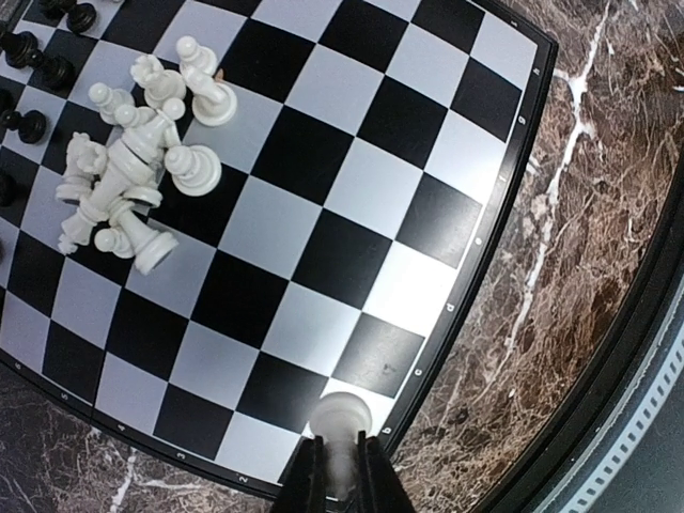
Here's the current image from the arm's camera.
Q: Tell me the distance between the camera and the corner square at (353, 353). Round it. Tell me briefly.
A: 6 in from the camera.
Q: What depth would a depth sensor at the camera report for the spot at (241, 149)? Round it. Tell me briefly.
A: It's about 5 in away.
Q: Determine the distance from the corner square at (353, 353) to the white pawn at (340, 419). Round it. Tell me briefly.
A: About 2 in.
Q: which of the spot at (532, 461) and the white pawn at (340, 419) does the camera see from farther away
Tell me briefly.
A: The spot at (532, 461) is further.
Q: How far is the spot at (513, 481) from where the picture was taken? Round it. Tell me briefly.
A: Depth: 7 in.
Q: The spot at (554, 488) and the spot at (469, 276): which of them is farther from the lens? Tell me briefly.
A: the spot at (554, 488)
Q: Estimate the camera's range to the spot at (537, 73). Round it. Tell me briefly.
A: The depth is 6 in.
